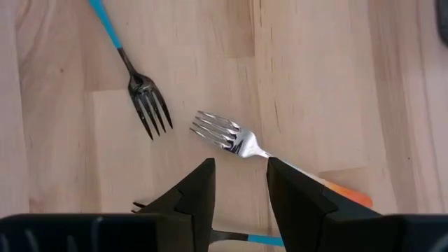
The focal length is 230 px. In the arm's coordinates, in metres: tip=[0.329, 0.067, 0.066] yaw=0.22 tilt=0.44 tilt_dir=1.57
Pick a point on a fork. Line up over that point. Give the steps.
Fork: pixel (234, 138)
Spot straight below the gripper: (226, 156)
Gap right in the image ≈ 0.005 m
Gap up in the image ≈ 0.014 m
Image right, in the arm's axes = (cos(yaw), sin(yaw)) = (cos(0.22), sin(0.22)) = (0.976, 0.218)
Image up, in the arm's axes = (-sin(yaw), cos(yaw)) = (-0.218, 0.976)
Move = gap right × image right + gap up × image up = 0.005 × (0.976, 0.218) + 0.014 × (-0.218, 0.976) = (0.002, 0.015) m
New position = tip + move = (0.329, 0.067) + (0.002, 0.015) = (0.331, 0.082) m
Length of the move = √(0.002² + 0.015²) = 0.015 m
Lined up to begin with (within 0.02 m)? 0.015 < 0.02, so yes
